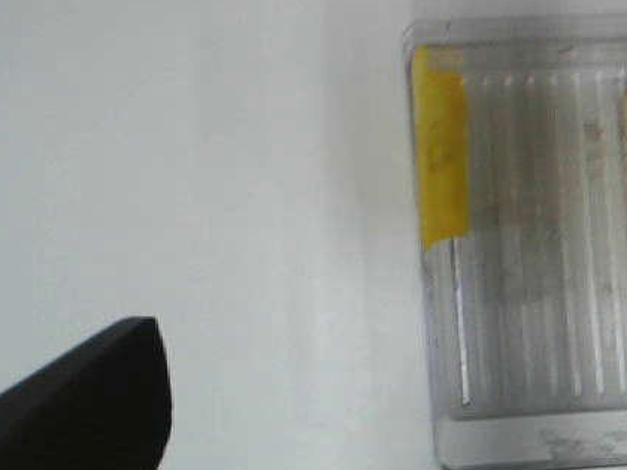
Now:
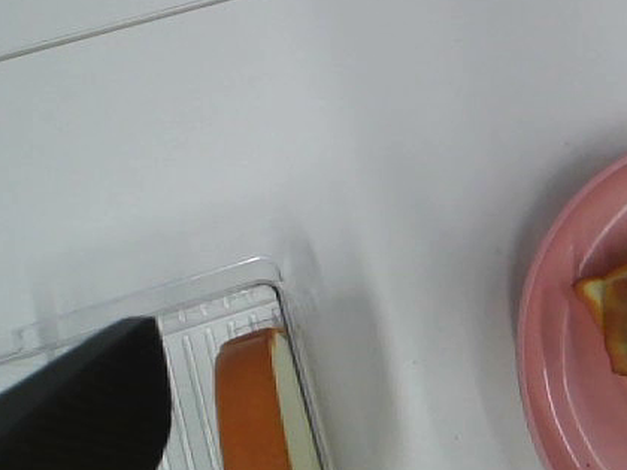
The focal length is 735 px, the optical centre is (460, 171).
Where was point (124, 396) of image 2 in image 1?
on the gripper
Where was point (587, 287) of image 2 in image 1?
out of view
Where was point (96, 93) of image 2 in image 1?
out of view
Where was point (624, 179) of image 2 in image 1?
out of view
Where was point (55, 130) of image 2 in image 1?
out of view
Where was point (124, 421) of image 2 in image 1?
on the gripper
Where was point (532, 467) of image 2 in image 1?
out of view
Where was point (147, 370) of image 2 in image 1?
on the gripper
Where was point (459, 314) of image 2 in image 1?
out of view
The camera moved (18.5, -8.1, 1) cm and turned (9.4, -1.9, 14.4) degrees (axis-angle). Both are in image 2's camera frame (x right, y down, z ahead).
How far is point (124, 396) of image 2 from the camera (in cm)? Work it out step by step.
Match in image 1: it moves with the camera, so can't triangulate
Depth: about 10.5 cm
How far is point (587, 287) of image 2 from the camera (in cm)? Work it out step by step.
Match in image 1: out of view, so can't triangulate
Depth: about 34.2 cm
